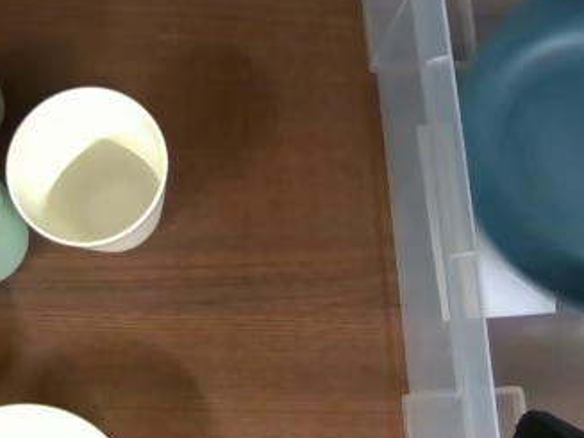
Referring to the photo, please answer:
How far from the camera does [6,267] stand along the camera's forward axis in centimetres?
30.9

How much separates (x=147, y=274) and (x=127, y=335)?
0.124ft

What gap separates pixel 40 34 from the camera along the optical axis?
36.9cm

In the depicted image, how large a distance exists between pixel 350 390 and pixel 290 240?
9.7 centimetres

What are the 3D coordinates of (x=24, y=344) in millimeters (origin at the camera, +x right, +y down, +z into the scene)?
(-157, 73, 324)

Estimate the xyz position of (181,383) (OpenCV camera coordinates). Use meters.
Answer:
(-0.065, 0.096, 0.332)

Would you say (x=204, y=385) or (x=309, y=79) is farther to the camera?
(x=309, y=79)

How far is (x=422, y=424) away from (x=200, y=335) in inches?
5.31

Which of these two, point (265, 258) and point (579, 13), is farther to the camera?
point (579, 13)

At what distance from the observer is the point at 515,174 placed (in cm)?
38.3

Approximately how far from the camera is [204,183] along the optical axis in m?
0.361

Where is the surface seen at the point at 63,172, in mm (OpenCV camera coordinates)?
(-131, -26, 321)

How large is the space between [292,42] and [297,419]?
240 mm

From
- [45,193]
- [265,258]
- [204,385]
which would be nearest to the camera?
[45,193]

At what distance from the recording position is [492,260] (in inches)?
14.60

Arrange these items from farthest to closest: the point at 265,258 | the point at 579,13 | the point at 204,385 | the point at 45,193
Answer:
1. the point at 579,13
2. the point at 265,258
3. the point at 204,385
4. the point at 45,193

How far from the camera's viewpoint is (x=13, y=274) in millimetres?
333

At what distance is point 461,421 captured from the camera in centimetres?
22.5

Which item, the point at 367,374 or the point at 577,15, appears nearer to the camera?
the point at 367,374

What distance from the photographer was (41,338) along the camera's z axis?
1.071 ft

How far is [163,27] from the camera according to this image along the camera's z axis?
15.01 inches

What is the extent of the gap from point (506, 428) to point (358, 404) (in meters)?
0.089

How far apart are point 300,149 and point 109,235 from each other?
131mm
